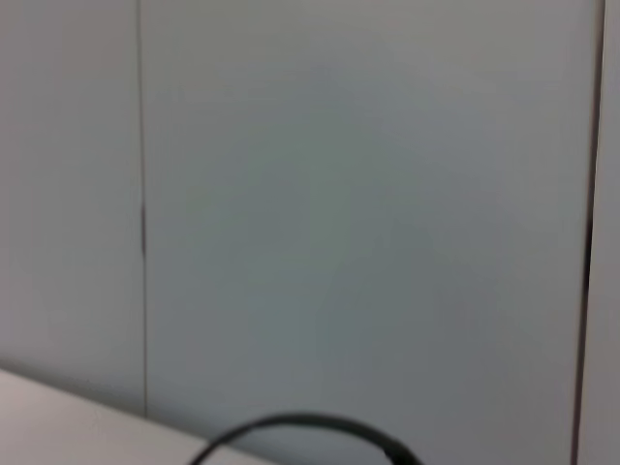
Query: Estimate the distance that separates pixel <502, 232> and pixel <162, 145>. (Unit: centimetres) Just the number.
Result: 32
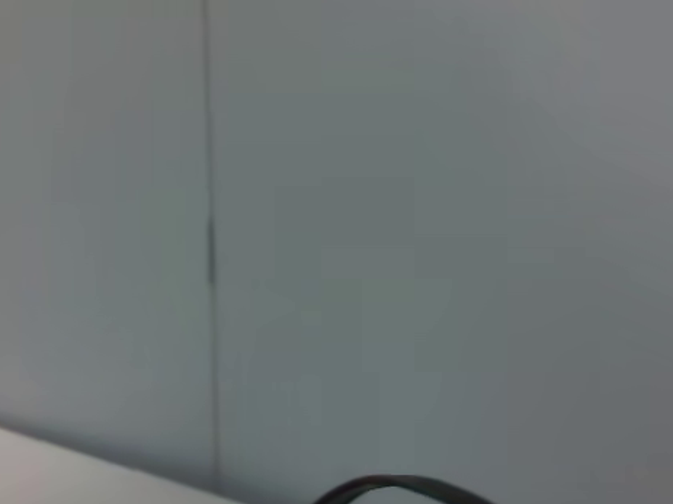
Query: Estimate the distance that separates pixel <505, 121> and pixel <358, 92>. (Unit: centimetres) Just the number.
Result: 11
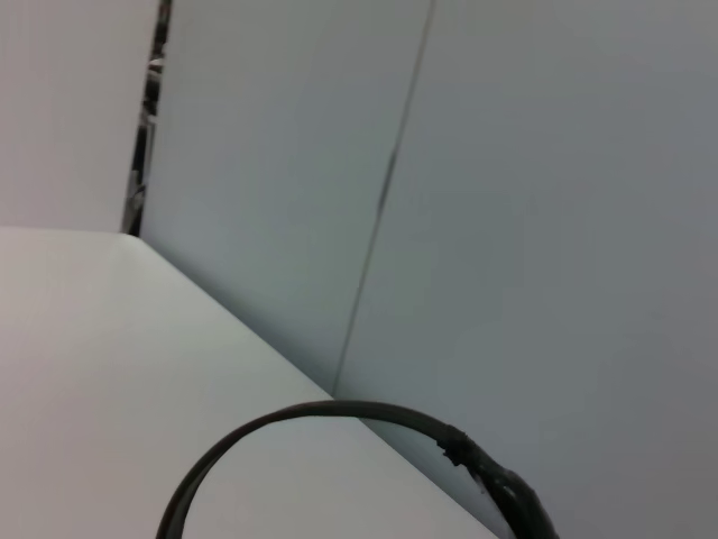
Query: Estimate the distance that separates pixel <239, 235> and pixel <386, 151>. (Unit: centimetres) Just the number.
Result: 22
